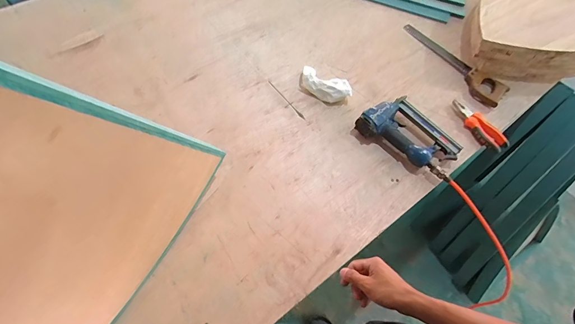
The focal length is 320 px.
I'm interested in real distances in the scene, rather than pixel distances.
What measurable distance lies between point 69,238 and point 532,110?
1.046m

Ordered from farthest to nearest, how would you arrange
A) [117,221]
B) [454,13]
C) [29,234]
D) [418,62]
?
1. [454,13]
2. [418,62]
3. [117,221]
4. [29,234]

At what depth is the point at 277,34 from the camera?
1.018m

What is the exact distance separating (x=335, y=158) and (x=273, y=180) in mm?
162

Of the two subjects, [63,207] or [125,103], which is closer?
[63,207]

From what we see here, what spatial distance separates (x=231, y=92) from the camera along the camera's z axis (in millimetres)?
872

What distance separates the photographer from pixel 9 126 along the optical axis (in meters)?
0.258

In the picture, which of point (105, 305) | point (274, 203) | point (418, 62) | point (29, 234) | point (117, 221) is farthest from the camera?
point (418, 62)

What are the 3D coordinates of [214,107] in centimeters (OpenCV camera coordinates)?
(-19.4, -14.5, 84.4)

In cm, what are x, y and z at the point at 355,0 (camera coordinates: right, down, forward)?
(23.4, -55.9, 110.4)

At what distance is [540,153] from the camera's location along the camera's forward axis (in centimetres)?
93.9

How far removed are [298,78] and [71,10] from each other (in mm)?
738

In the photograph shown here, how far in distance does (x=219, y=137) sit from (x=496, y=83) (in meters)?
0.779

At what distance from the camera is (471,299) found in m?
1.355

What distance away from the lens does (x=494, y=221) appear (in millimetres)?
1160

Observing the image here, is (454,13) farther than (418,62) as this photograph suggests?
Yes

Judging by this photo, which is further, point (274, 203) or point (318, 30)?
point (318, 30)

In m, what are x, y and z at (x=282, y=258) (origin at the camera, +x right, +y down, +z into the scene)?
(-0.011, 0.199, 0.658)

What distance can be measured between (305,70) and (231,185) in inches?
15.43

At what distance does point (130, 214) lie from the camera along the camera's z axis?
18.17 inches

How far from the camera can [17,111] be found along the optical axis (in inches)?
10.19

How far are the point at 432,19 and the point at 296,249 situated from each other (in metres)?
0.886

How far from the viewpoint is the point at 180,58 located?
2.983 feet
